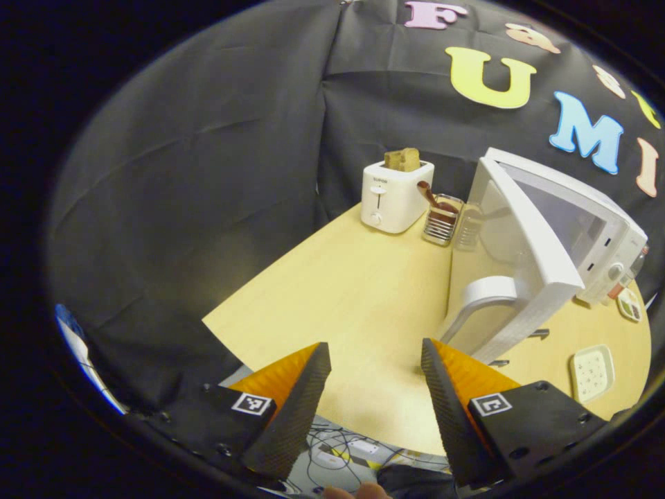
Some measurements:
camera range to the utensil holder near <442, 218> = 18.3 in
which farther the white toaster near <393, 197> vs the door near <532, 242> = the white toaster
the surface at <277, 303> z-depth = 15.2 in
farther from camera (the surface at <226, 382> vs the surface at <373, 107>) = the surface at <226, 382>
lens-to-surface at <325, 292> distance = 15.8 in
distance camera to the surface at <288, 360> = 4.6 in
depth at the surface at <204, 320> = 13.9 in
